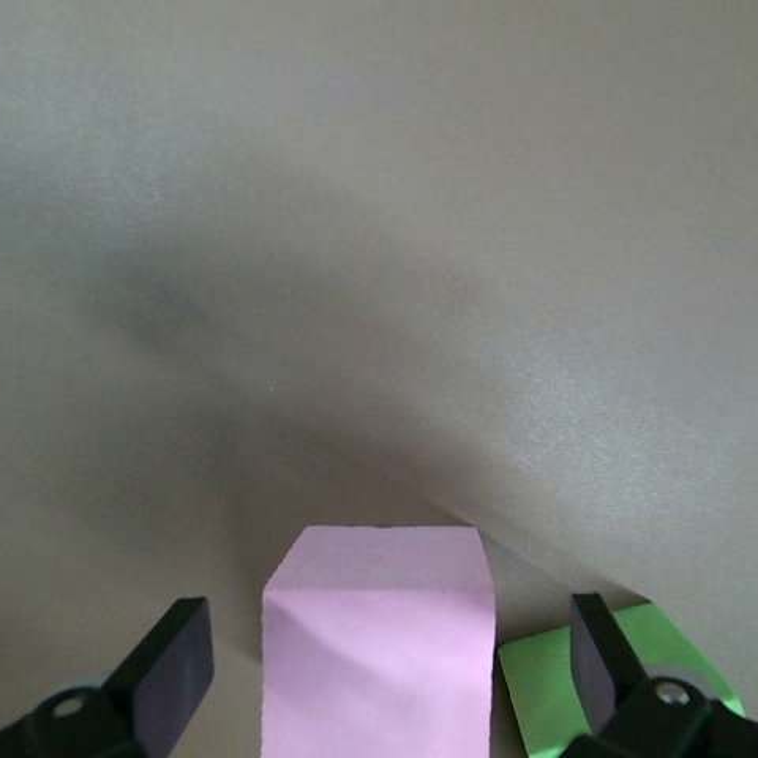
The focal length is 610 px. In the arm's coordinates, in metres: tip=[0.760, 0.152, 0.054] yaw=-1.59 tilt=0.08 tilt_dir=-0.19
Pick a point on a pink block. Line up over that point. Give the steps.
Pink block: pixel (379, 640)
Spot straight below the gripper: (392, 604)
Error right in the image ~ -0.003 m
Error up in the image ~ -0.009 m
Image right, in the arm's axes = (cos(yaw), sin(yaw)) = (cos(-1.59), sin(-1.59)) = (-0.019, -1.000)
Image up, in the arm's axes = (-sin(yaw), cos(yaw)) = (1.000, -0.019)
Move = error right * image right + error up * image up = -0.003 * (-0.019, -1.000) + (-0.009) * (1.000, -0.019) = (-0.009, 0.003) m
Target = tip + move = (0.760, 0.152) + (-0.009, 0.003) = (0.751, 0.155) m
Distance to move = sqrt((-0.009)**2 + 0.003**2) = 0.009 m
Lined up already (within 0.02 m)? 0.009 < 0.02, so yes
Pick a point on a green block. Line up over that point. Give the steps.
Green block: pixel (548, 679)
Spot straight below the gripper: (392, 604)
Error right in the image ~ 0.049 m
Error up in the image ~ -0.039 m
Image right, in the arm's axes = (cos(yaw), sin(yaw)) = (cos(-1.59), sin(-1.59)) = (-0.019, -1.000)
Image up, in the arm's axes = (-sin(yaw), cos(yaw)) = (1.000, -0.019)
Move = error right * image right + error up * image up = 0.049 * (-0.019, -1.000) + (-0.039) * (1.000, -0.019) = (-0.040, -0.048) m
Target = tip + move = (0.760, 0.152) + (-0.040, -0.048) = (0.720, 0.104) m
Distance to move = sqrt((-0.040)**2 + (-0.048)**2) = 0.062 m
Lined up already (within 0.02 m)? 0.062 >= 0.02, so no
